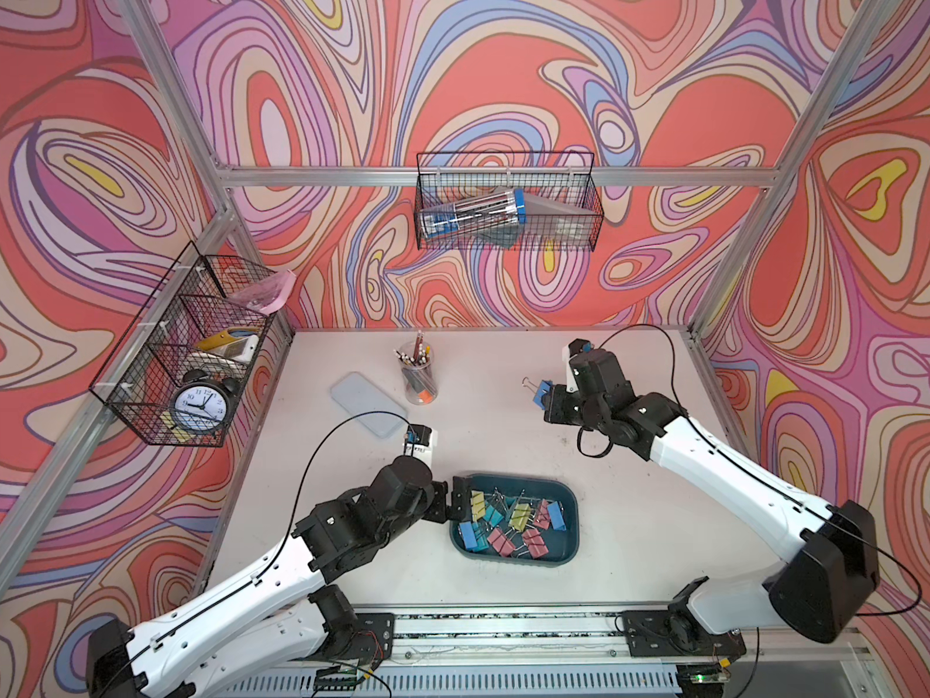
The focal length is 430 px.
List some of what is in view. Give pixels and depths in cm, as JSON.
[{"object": "green yellow binder clip", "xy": [520, 513], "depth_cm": 87.2}, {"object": "clear cup with pens", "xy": [415, 361], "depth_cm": 94.5}, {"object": "pink plastic item", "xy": [267, 295], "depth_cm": 78.6}, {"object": "black alarm clock", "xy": [202, 406], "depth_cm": 68.8}, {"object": "yellow white box", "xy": [241, 344], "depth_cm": 75.4}, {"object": "clear tube with pens", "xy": [499, 210], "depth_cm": 79.7}]
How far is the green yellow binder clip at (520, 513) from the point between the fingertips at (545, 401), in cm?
24.2
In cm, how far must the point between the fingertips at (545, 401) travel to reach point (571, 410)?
13.1
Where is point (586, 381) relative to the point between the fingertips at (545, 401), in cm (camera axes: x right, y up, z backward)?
2.5, 4.2, 20.1
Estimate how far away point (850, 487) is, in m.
0.758
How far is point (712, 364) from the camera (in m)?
1.209
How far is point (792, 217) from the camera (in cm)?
91.8
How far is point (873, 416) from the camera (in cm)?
71.4
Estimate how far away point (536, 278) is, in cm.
114.1
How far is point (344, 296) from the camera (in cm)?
118.2
